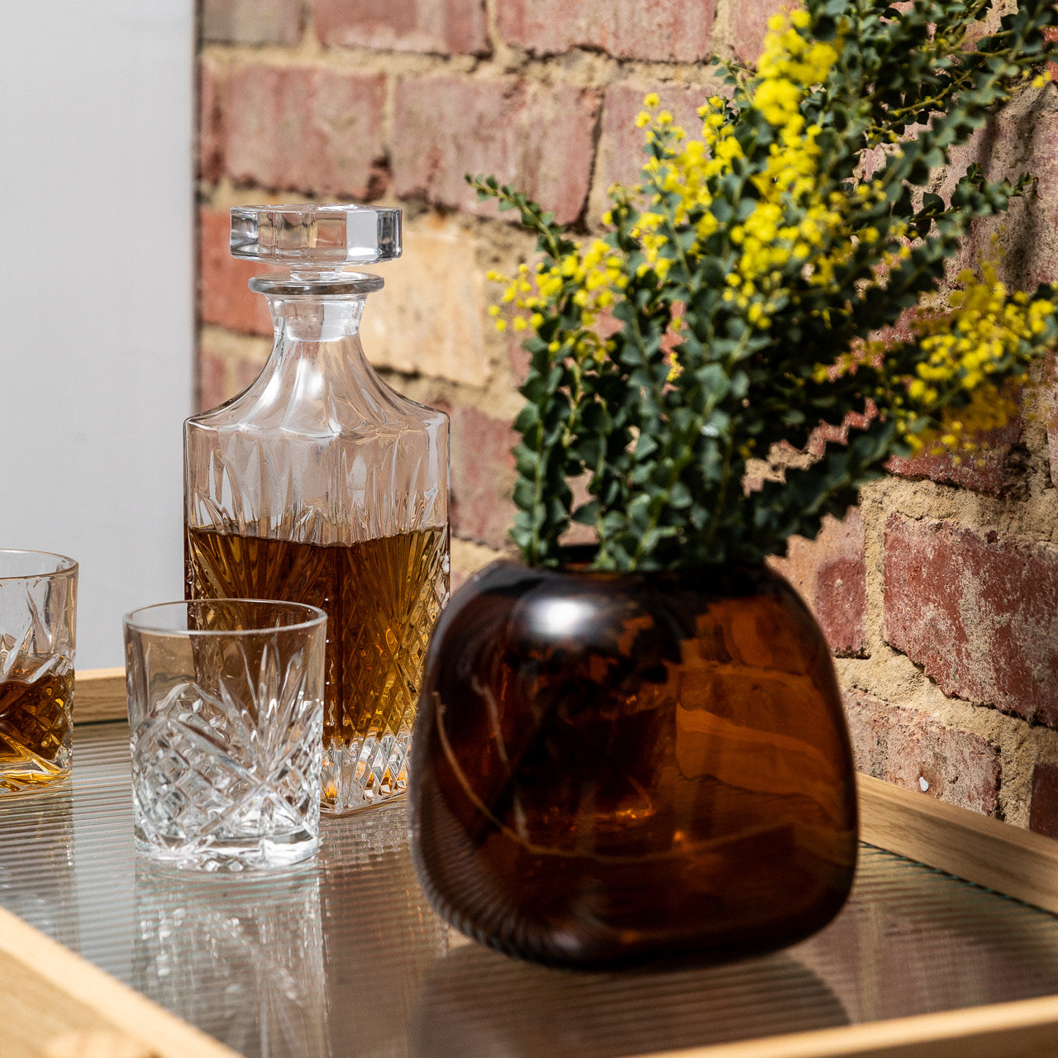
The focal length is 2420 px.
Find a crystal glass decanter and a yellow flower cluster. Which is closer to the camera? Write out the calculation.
Crystal glass decanter: at (328, 488), depth ~ 106.3 cm
Yellow flower cluster: at (571, 287), depth ~ 92.0 cm
Comparison: 92.0 < 106.3
Closer to the camera: yellow flower cluster
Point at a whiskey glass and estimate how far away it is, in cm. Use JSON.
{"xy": [226, 732], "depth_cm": 99.5}
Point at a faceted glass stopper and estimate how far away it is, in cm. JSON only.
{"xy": [316, 235], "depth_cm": 107.3}
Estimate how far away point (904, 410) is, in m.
0.880
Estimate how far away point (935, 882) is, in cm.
99.0
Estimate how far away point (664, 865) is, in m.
0.882
